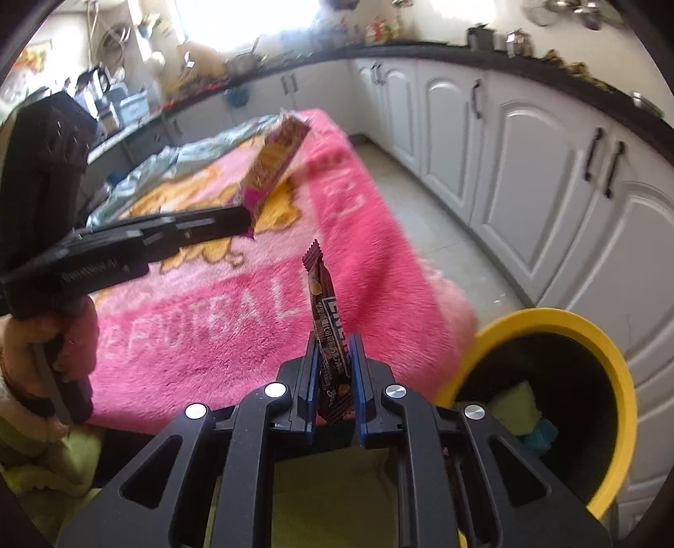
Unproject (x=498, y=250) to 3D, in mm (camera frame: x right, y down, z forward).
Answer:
(555, -92, 751)

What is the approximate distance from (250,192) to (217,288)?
141mm

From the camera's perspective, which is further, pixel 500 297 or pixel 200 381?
pixel 500 297

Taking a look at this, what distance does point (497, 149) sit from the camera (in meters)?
0.569

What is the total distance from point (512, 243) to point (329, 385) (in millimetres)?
804

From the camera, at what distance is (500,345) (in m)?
0.218

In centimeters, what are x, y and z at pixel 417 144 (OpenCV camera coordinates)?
(38.1, -61.2, 104.1)

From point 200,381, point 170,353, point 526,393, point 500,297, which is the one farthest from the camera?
point 500,297

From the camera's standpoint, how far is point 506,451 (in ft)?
0.155

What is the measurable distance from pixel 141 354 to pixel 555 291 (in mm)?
864

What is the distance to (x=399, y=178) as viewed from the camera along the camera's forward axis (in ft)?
4.390

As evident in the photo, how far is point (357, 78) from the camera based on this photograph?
1306 mm

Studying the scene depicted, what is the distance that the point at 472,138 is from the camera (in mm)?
658

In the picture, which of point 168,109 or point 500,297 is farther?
point 168,109

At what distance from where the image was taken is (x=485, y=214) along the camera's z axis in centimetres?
75.4

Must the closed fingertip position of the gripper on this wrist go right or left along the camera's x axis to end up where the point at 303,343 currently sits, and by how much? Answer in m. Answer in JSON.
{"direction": "left", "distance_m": 0.025}

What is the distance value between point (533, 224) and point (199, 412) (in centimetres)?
77.8

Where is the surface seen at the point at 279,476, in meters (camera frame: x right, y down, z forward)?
(-0.049, 0.175, 0.173)

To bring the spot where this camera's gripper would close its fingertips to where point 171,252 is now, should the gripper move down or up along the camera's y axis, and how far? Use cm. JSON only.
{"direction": "up", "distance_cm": 4.8}

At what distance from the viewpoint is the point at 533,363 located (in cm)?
24.9

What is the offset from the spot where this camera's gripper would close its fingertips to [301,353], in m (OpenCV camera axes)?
(-0.025, 0.020, 0.055)

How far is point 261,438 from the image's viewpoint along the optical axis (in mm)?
57

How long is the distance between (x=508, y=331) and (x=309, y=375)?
22.5cm

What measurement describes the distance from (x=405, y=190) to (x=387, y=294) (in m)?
1.194

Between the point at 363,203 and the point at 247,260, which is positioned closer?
the point at 247,260

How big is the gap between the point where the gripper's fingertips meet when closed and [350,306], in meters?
0.075

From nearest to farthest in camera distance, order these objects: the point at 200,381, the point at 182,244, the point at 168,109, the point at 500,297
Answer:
the point at 182,244
the point at 200,381
the point at 500,297
the point at 168,109
